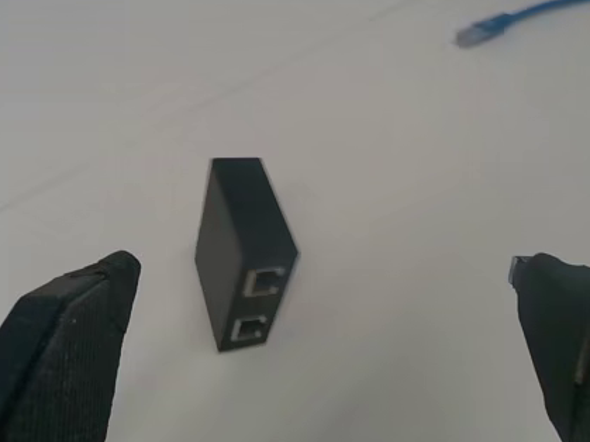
Operator: What is the Euclidean distance between the spot at (x=503, y=49) and the spot at (x=558, y=375)? Answer in cm.
Robot: 28.3 centimetres
Operator: Give a pixel on the small matte black box, and its distance along the optical axis in cm.
Robot: (x=241, y=256), 15.8 centimetres
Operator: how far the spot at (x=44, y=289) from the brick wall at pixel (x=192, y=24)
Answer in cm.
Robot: not visible
